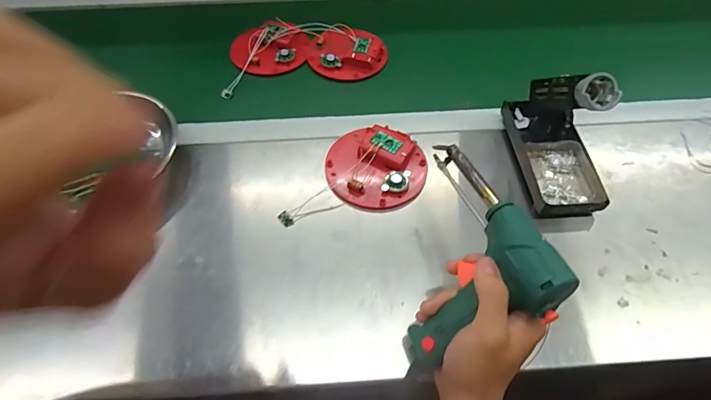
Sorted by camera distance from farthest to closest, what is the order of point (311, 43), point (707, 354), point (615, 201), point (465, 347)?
1. point (311, 43)
2. point (615, 201)
3. point (707, 354)
4. point (465, 347)

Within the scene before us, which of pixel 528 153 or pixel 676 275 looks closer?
pixel 676 275

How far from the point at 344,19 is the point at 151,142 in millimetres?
521

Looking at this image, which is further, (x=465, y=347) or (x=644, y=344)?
(x=644, y=344)

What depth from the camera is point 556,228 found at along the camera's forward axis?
459 mm

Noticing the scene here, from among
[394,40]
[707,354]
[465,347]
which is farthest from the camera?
[394,40]

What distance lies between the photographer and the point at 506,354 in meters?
0.306

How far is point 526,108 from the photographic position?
528 mm

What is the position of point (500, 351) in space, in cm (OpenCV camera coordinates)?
(10.9, 11.4, 30.3)

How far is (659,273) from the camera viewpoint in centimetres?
42.6

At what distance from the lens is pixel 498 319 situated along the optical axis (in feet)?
1.003

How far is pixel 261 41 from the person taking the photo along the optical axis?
61.6 centimetres

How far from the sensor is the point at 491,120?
0.549 metres

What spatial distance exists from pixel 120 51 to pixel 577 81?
0.622 meters

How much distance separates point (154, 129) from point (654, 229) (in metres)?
0.601

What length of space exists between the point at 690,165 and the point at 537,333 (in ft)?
1.213

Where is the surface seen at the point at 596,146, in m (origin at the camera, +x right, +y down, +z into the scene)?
(0.311, -0.069, 0.524)

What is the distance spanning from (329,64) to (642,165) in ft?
1.453

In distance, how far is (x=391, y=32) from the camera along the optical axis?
2.932 ft

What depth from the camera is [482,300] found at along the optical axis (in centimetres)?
31.2

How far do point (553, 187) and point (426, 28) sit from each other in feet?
1.835

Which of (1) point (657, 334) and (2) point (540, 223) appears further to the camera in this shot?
(2) point (540, 223)

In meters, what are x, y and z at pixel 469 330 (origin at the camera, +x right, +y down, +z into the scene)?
(0.088, 0.101, 0.312)
